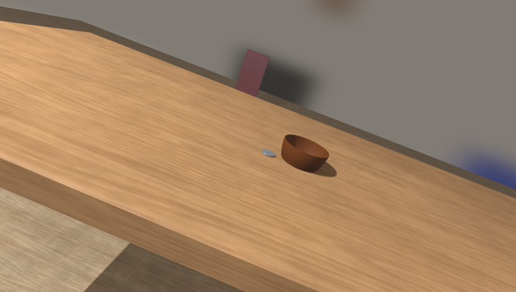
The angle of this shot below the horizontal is 21 degrees.
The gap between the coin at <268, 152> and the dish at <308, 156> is 10 millimetres.
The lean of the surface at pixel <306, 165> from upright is 13 degrees.
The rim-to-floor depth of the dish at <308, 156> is 21 millimetres.
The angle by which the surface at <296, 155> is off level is 83 degrees.
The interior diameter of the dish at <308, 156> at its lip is 63 millimetres.
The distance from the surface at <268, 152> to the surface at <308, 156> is 56 millimetres.
